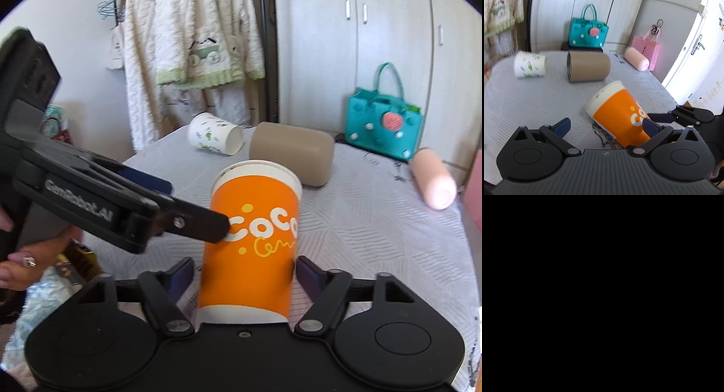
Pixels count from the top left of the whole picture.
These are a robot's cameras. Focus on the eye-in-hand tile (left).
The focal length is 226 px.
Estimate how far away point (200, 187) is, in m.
0.31
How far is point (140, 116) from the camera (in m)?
0.85
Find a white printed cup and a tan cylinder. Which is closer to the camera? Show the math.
White printed cup: at (215, 134), depth ≈ 35.4 cm
Tan cylinder: at (290, 153), depth ≈ 27.3 cm
Depths: 27.3 < 35.4
Closer: tan cylinder
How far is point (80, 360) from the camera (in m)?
0.04
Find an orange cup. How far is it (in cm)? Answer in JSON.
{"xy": [252, 241], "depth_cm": 12.9}
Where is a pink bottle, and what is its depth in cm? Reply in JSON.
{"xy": [433, 180], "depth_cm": 23.4}
